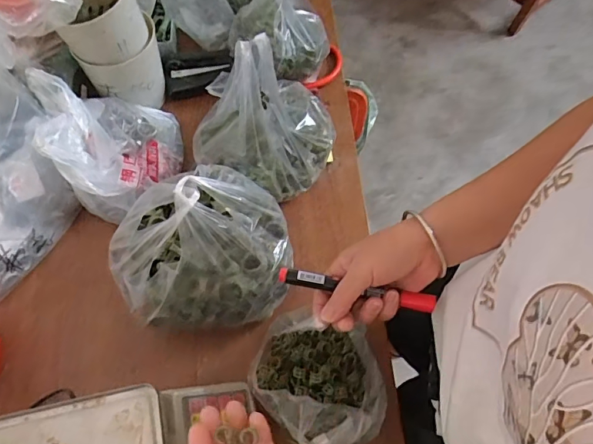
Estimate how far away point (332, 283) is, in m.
0.42
